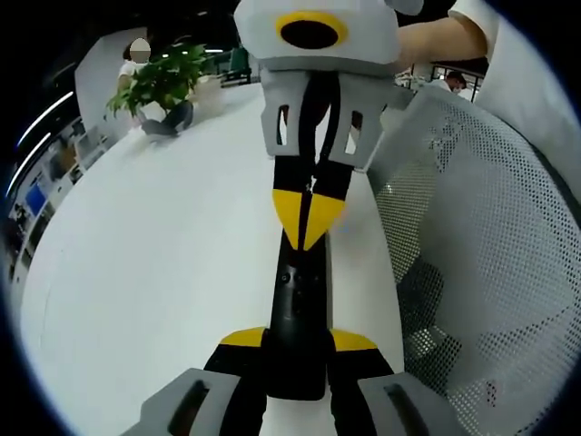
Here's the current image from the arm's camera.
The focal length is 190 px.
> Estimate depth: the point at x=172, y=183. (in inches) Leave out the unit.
9.8
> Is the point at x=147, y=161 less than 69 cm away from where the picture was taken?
yes
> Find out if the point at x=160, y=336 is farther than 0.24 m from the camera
no
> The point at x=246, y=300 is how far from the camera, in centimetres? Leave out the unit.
14.3
